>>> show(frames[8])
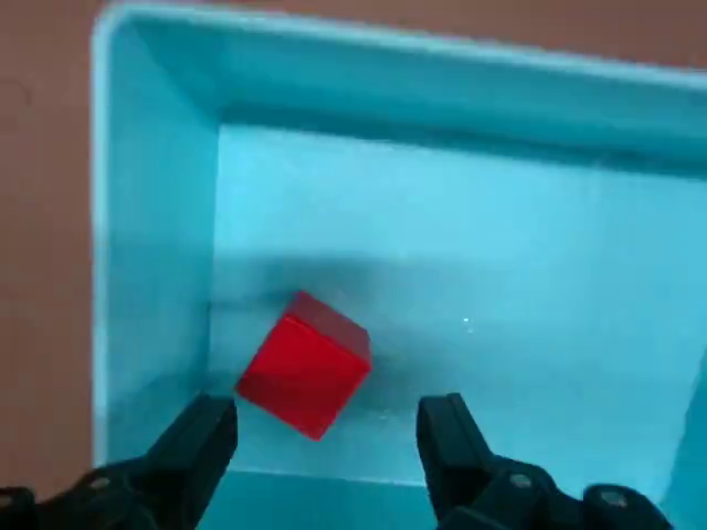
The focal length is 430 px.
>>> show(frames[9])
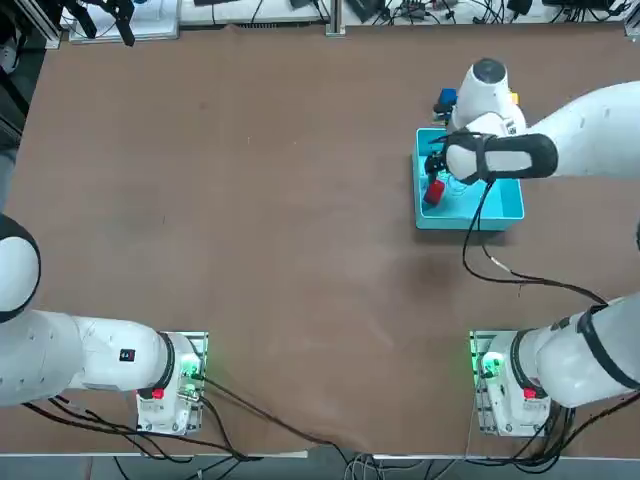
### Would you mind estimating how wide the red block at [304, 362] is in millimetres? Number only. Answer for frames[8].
48

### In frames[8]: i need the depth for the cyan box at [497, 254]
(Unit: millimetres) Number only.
243

